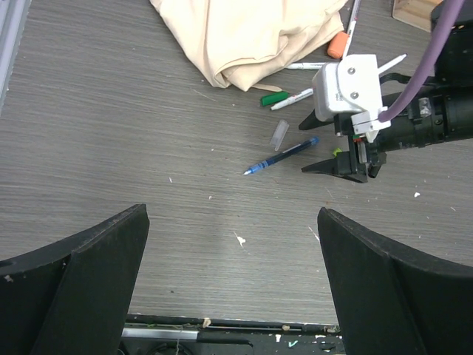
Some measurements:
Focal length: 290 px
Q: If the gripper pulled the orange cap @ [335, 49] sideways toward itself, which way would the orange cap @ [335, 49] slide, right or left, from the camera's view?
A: left
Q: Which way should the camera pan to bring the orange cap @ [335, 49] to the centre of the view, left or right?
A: right
